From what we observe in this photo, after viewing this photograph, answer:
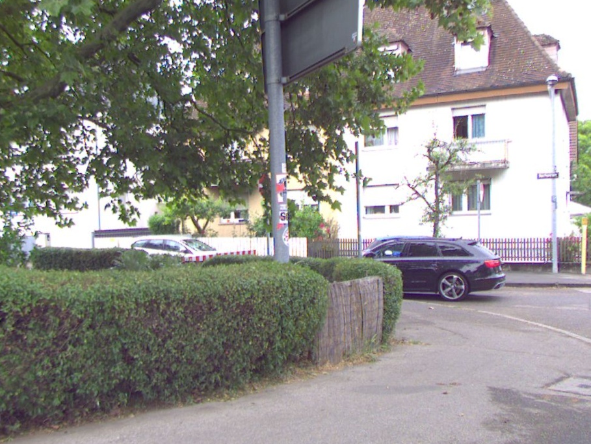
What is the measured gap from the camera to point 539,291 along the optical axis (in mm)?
17206

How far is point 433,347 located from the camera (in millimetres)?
8169

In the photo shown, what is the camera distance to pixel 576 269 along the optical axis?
21.8 m

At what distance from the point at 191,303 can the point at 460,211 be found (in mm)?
23784

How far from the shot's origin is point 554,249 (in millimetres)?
22369

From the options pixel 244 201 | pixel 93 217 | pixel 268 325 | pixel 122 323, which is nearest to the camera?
pixel 122 323

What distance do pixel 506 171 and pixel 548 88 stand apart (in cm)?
332

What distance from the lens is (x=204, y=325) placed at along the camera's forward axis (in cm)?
503

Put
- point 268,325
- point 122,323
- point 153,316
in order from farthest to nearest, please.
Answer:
1. point 268,325
2. point 153,316
3. point 122,323

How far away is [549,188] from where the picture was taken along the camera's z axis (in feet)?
85.4

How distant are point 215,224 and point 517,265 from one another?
14.8 metres

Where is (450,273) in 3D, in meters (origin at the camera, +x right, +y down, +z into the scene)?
(3.59, 1.17, 15.64)

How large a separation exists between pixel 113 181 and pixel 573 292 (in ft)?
39.0

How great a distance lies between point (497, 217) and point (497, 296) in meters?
11.3

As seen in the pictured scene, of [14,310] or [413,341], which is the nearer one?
[14,310]

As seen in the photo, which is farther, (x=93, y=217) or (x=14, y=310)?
(x=93, y=217)

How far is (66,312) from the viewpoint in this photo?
420 cm

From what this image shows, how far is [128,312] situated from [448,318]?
745 cm

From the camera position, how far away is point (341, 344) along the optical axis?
707cm

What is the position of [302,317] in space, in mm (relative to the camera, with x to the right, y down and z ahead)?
(59, 875, 6168)

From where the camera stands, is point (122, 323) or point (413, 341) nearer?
point (122, 323)

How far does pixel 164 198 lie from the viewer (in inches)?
512

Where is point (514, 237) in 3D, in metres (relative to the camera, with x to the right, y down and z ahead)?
(8.51, 0.60, 26.44)
